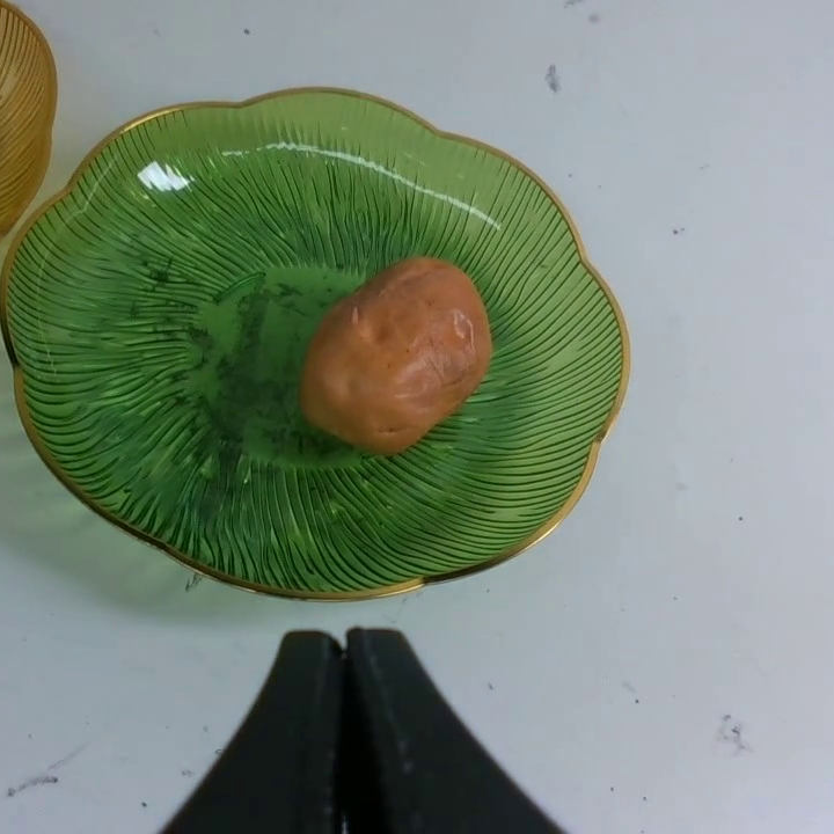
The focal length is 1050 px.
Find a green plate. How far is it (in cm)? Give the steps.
Position in the image: (124, 301)
Opposite edges: (32, 221), (593, 469)
Span in the image = sqrt((593 - 32)^2 + (469 - 221)^2) = 613 px
Physical span: about 24.5 cm
Distance from the camera = focal length * physical span / span in the image = 1050 * 24.5 / 613 = 42.0 cm
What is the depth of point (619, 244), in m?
0.52
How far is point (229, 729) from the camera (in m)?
0.38
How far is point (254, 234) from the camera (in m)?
0.48
